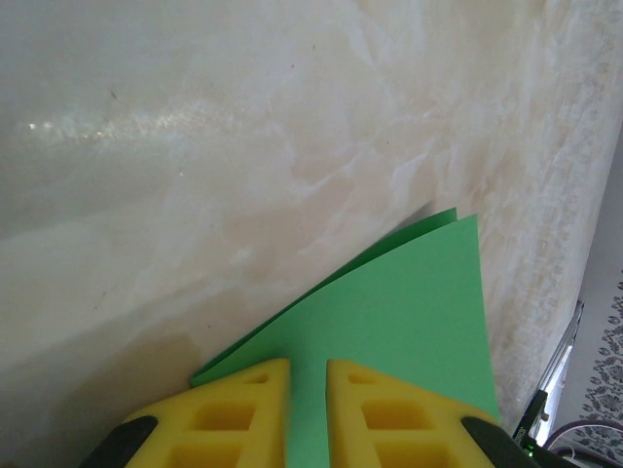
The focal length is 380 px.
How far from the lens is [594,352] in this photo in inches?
24.02

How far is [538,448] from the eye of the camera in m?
0.396

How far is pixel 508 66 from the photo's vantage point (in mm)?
157

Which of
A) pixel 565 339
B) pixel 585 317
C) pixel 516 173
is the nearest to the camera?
pixel 516 173

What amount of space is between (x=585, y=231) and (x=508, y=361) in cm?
24.6

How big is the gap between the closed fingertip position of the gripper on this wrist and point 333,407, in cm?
1.6

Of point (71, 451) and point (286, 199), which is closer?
point (71, 451)

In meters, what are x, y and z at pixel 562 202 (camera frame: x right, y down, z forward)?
(0.205, -0.028, 0.303)

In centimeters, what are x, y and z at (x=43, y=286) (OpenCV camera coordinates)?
(-3.6, 0.7, 5.3)

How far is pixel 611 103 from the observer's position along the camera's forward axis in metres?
0.368

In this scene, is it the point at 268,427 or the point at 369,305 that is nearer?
the point at 268,427

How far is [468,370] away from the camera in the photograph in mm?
172

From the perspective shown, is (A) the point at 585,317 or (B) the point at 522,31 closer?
(B) the point at 522,31

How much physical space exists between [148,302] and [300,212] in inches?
1.48

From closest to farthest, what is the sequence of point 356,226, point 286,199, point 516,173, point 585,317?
1. point 286,199
2. point 356,226
3. point 516,173
4. point 585,317

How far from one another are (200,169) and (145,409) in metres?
0.043

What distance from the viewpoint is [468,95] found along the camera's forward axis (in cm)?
13.5

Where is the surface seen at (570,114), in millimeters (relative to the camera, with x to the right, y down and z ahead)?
(179, -83, 255)

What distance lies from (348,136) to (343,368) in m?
0.054

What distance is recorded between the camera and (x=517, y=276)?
0.821ft

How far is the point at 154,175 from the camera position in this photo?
0.061m

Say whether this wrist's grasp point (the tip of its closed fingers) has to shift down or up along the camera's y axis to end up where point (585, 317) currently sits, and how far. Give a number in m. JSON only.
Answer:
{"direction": "down", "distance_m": 0.093}

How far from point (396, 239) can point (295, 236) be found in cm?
4.6

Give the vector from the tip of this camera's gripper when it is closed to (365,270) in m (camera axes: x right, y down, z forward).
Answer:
(0.016, -0.025, 0.015)

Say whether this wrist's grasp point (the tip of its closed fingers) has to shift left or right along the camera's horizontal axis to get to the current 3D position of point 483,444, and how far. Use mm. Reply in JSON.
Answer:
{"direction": "right", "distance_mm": 26}

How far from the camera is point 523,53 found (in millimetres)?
165

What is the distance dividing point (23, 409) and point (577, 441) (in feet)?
2.795
